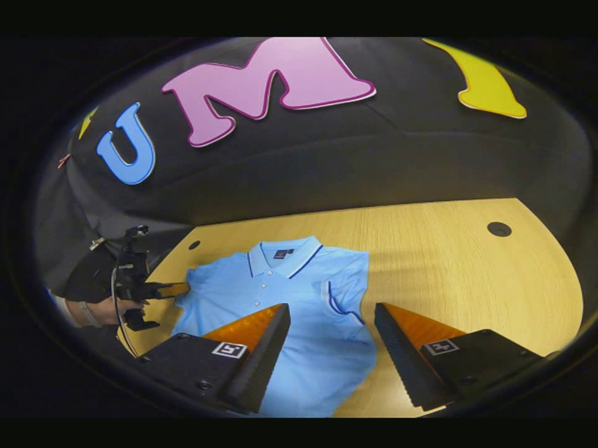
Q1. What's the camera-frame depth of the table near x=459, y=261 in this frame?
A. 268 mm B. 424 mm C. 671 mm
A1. A.

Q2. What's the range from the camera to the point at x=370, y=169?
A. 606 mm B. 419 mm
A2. B.

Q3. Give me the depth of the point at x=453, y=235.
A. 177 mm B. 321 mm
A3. B.

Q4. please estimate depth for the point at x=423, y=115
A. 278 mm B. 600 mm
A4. A.

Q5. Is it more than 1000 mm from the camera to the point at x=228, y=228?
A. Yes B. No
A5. B.

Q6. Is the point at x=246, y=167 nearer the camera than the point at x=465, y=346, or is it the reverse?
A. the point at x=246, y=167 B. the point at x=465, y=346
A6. B.

